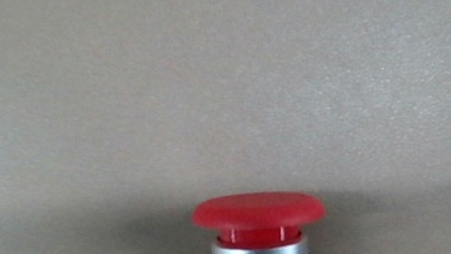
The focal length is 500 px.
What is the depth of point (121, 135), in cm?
16.4
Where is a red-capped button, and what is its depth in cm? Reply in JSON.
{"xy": [263, 220], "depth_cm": 13.8}
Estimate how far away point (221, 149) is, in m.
0.164
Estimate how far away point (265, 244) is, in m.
0.142
